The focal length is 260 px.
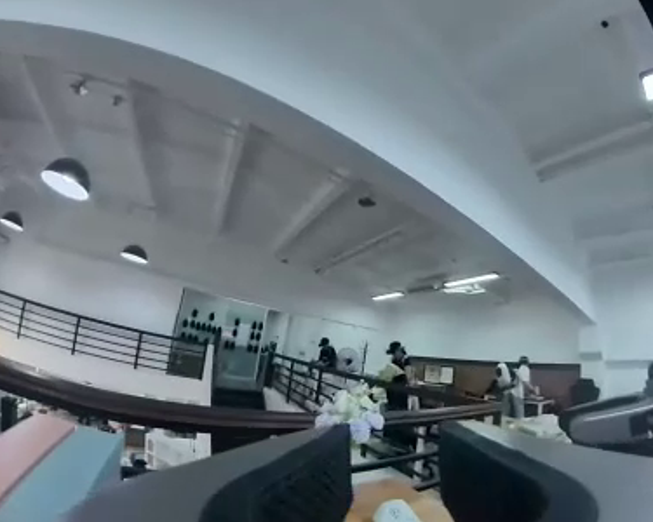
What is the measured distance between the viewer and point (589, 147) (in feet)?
5.714

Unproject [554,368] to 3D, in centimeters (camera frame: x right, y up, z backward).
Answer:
(415.1, -192.9, -342.8)

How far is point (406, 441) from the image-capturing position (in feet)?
7.150

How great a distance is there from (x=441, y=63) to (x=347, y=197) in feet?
8.164

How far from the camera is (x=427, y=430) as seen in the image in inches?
82.14

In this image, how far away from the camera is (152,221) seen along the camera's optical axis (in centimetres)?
568.6

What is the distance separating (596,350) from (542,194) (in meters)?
3.109

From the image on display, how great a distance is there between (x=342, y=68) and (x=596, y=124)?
2.541m

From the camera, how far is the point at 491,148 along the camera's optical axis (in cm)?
184.4

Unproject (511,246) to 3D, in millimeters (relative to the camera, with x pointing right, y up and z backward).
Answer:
(1343, 146, -1644)

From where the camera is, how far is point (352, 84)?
123.0cm

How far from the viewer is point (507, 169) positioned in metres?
1.924

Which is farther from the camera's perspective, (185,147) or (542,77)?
(185,147)

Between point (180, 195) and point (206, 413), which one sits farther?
point (180, 195)

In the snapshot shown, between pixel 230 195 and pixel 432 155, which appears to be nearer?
pixel 432 155

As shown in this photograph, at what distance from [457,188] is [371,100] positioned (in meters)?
0.701

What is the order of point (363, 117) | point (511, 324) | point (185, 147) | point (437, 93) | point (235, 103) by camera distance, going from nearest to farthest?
point (235, 103) → point (363, 117) → point (437, 93) → point (185, 147) → point (511, 324)

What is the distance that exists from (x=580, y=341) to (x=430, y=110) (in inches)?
180.95

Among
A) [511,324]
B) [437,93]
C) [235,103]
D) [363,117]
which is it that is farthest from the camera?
[511,324]

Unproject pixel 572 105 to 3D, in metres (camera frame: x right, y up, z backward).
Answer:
(2.137, 1.579, -1.629)

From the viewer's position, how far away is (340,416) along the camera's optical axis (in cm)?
59.0

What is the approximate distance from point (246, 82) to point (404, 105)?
89.2 cm

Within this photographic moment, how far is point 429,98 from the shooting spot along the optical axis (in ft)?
5.075
